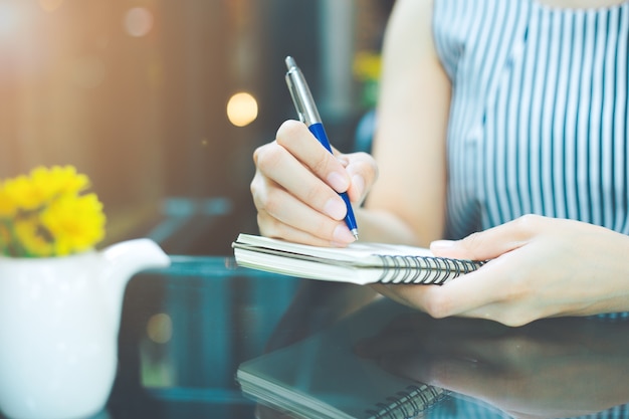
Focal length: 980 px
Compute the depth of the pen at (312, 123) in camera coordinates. 681 millimetres
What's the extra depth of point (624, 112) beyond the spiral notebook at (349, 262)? 267 millimetres
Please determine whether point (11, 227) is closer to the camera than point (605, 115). yes
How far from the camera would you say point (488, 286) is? 640 millimetres
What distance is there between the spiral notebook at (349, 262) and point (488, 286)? 102 millimetres
